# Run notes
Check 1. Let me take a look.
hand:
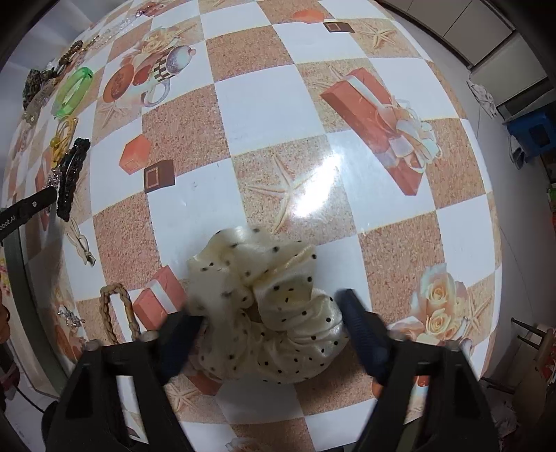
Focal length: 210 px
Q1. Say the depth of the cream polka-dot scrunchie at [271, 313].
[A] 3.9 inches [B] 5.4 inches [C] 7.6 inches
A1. A

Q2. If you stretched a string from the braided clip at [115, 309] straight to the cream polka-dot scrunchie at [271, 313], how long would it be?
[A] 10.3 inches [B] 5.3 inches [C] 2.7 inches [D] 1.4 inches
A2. B

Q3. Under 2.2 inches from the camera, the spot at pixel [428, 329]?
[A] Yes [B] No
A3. B

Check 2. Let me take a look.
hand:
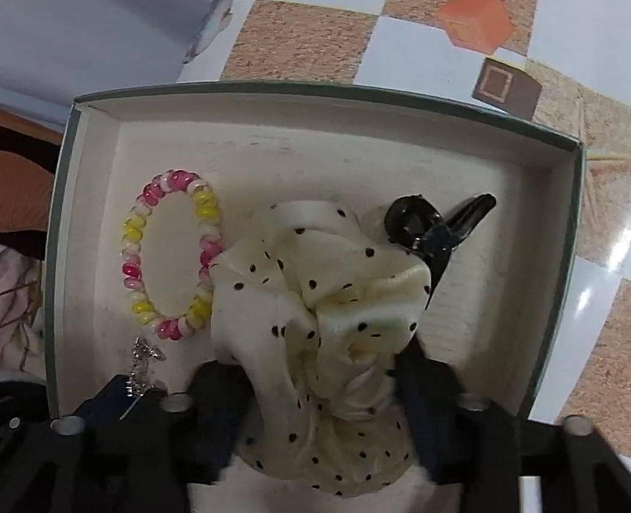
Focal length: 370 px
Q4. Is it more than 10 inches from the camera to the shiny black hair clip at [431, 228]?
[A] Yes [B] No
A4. B

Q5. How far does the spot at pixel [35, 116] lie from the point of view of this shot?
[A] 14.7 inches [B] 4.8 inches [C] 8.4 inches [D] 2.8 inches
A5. A

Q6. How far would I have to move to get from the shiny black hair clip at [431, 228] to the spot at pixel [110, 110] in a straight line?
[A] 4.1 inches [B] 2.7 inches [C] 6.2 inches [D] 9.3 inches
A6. C

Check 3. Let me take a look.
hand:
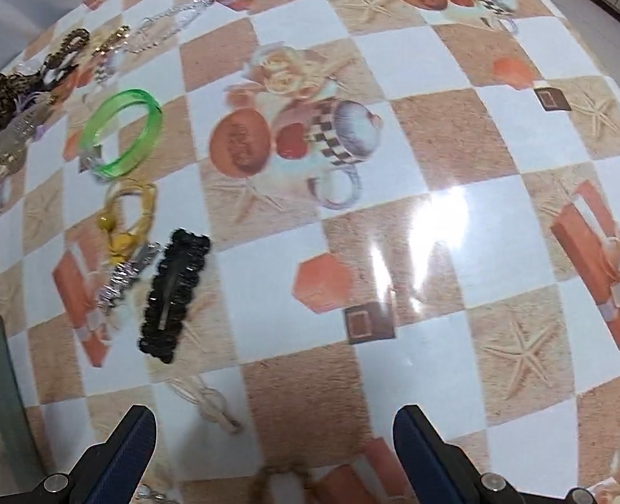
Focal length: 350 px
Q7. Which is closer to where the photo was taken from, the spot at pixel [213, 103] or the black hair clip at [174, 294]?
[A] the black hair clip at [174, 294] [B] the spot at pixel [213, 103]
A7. A

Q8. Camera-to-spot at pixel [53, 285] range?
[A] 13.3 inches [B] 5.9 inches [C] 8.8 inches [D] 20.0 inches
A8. C

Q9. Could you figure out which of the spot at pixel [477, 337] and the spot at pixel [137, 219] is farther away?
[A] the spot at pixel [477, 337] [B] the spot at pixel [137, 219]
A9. B

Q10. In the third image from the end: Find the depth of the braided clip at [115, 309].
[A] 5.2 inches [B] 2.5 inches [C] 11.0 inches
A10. A

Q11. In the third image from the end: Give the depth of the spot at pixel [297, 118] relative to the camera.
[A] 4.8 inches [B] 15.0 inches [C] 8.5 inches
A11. A

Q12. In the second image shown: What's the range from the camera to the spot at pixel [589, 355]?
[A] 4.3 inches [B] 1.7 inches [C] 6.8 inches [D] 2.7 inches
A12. A

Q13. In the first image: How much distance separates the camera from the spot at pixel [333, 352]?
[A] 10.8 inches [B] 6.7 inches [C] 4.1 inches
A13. C

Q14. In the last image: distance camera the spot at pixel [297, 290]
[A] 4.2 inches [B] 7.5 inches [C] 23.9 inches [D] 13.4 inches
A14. B

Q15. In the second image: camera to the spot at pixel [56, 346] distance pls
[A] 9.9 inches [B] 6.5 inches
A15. B

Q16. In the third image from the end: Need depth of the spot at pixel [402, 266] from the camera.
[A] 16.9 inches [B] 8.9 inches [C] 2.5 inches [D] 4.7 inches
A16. D

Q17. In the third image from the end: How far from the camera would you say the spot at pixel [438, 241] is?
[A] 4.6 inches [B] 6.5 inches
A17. A

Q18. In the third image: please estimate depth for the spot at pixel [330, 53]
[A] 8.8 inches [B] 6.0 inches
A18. A

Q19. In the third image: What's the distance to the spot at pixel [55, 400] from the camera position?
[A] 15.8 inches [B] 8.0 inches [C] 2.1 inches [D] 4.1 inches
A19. B

